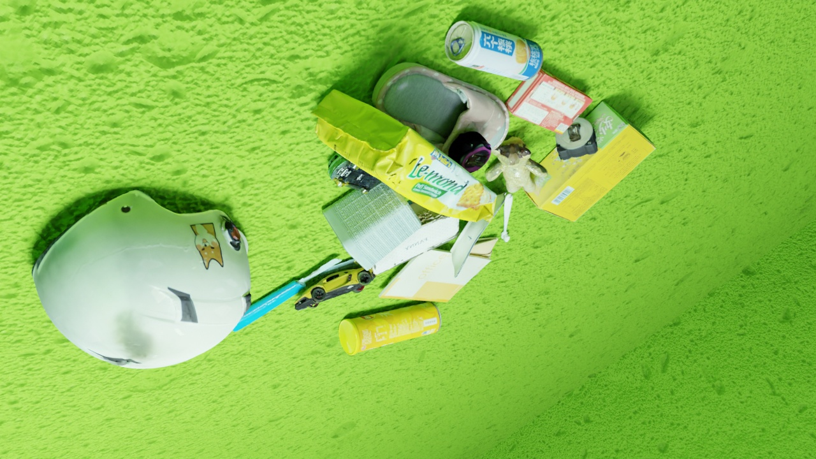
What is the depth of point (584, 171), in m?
1.043
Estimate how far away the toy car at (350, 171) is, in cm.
81.3
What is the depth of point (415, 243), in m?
0.940
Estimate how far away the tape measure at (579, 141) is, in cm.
98.7
